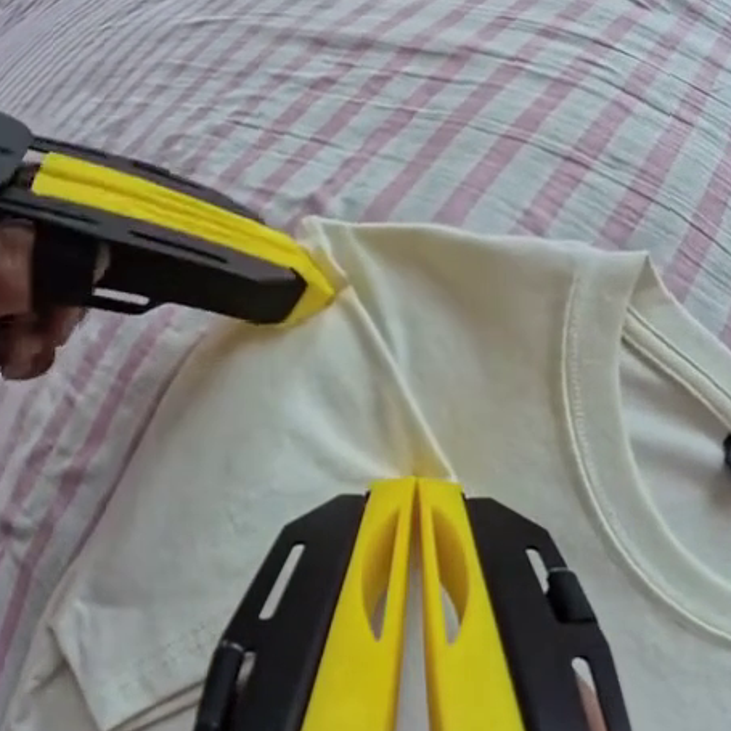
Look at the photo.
Operator: How far from the camera would you say the spot at pixel x=622, y=370 is?
Robot: 196 millimetres.
Operator: How far from the camera would you say the spot at pixel x=640, y=317 is?
Robot: 201 millimetres.
Operator: How far from the camera would you say the spot at pixel x=574, y=92 is?
Robot: 281 millimetres.
Operator: How far from the camera would you say the spot at pixel x=649, y=299 is?
Robot: 204 millimetres.
